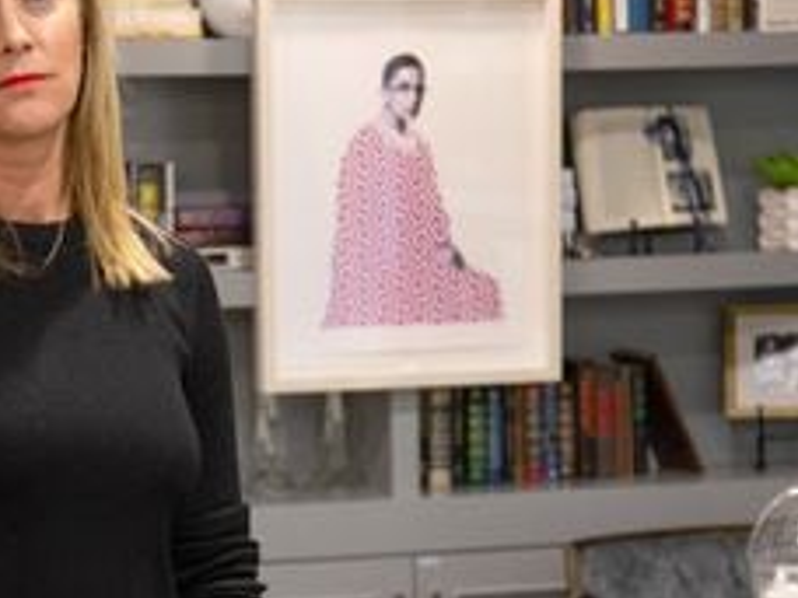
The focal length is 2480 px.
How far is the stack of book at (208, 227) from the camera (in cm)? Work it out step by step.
Opposite edges: (174, 227), (252, 223)
True size ≈ 13.5 cm
Size in pixels = √((252 - 174)² + (227 - 223)²) = 78 px
Distance from the camera = focal length · true size / size in pixels = 2480 · 13.5 / 78 = 429.2 cm
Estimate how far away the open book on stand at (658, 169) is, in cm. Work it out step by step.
Opposite edges: (573, 168), (720, 168)
True size ≈ 27.2 cm
Size in pixels = 720 - 573 = 147 px
Distance from the camera = focal length · true size / size in pixels = 2480 · 27.2 / 147 = 458.9 cm
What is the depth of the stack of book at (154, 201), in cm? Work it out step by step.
Opposite edges: (164, 160), (165, 231)
True size ≈ 12.4 cm
Size in pixels = √((165 - 164)² + (231 - 160)²) = 71 px
Distance from the camera = focal length · true size / size in pixels = 2480 · 12.4 / 71 = 433.1 cm
